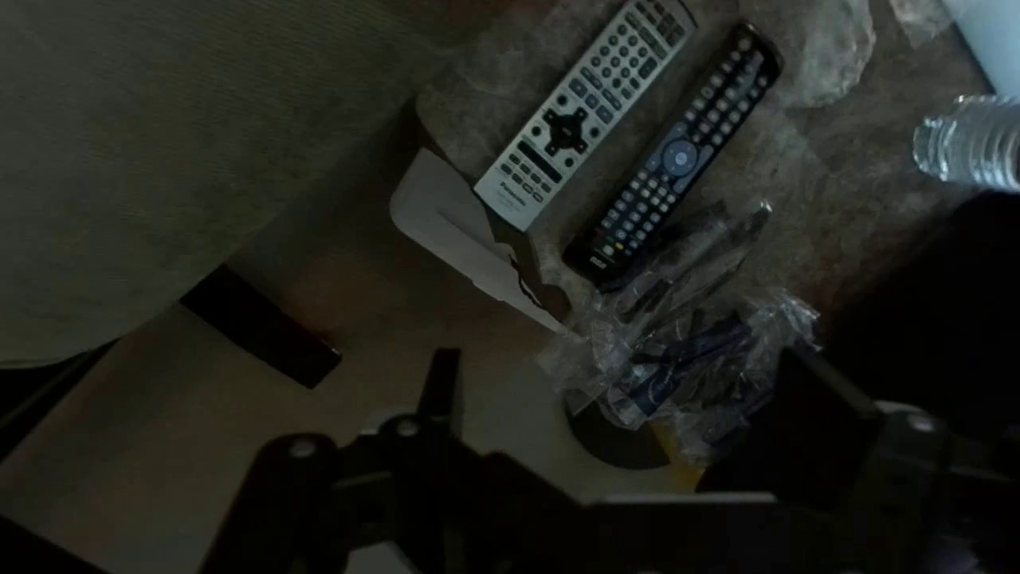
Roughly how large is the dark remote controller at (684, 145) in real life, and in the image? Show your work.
Real size ~ 20.9 cm
Opposite edges: (585, 276), (766, 39)
Size in pixels = sqrt((766 - 585)**2 + (276 - 39)**2) = 298 px
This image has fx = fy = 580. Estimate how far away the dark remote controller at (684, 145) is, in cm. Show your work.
Distance from the camera = focal length * real size / size in pixels = 580 * 20.9 / 298 = 40.7 cm
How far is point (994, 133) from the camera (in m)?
0.40
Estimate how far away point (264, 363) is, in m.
1.06
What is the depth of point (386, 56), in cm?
30.7
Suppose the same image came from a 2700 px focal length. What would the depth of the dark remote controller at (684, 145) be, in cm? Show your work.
Distance from the camera = focal length * real size / size in pixels = 2700 * 20.9 / 298 = 189.4 cm
